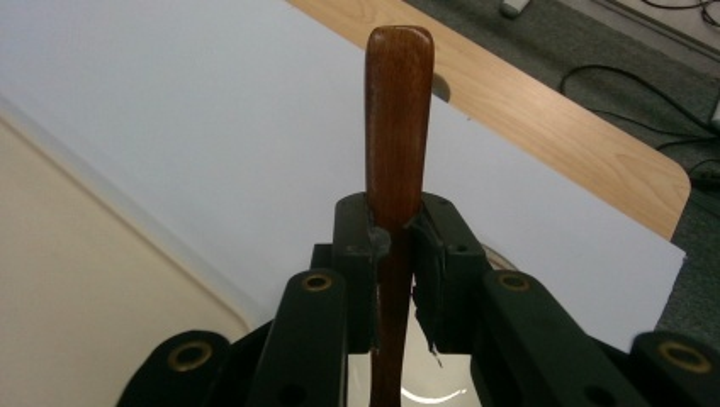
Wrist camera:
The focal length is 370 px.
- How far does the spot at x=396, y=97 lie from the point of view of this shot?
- about 8.1 cm
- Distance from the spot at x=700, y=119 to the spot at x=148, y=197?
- about 156.4 cm
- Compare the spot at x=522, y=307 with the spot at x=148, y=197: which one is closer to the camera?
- the spot at x=522, y=307
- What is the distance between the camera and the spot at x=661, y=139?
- about 113.9 cm
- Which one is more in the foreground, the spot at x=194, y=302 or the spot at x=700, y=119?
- the spot at x=194, y=302
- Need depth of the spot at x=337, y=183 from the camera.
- about 28.9 cm
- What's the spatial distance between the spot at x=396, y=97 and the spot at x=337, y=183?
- about 21.0 cm
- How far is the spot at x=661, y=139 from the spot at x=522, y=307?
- about 142.5 cm
